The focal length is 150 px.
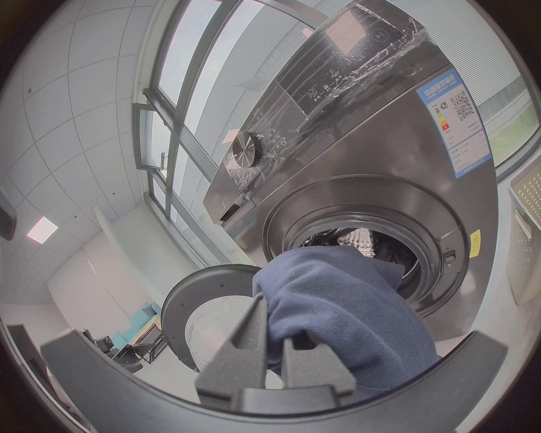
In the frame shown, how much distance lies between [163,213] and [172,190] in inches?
53.28

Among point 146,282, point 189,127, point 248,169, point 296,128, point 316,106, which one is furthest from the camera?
point 146,282

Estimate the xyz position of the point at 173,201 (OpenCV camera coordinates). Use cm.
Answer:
(-181.9, -27.7, 242.2)

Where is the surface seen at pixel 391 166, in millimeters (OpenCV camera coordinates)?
(143, -59, 138)

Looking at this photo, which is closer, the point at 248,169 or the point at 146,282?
the point at 248,169

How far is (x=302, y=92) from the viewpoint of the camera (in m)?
0.140

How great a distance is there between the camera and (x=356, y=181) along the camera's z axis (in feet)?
0.577

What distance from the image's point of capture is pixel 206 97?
1.053m

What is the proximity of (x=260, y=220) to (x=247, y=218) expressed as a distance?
3.6 cm

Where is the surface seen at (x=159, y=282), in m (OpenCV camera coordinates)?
(-2.579, 1.529, 2.709)

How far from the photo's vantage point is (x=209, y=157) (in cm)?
142.3

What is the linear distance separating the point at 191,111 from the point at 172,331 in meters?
1.806

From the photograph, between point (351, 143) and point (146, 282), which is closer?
point (351, 143)

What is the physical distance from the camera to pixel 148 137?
177.7 cm

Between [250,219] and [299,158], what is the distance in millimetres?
193

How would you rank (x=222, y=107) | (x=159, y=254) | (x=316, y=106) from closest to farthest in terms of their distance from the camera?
(x=316, y=106) → (x=222, y=107) → (x=159, y=254)

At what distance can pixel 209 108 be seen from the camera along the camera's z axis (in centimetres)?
110.6

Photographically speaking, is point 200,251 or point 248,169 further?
point 200,251

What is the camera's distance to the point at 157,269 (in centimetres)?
280.9

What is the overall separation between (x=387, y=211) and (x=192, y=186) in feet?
7.491

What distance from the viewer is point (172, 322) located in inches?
12.01

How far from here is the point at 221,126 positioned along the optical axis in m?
1.158

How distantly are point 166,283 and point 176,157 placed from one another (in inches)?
111.87
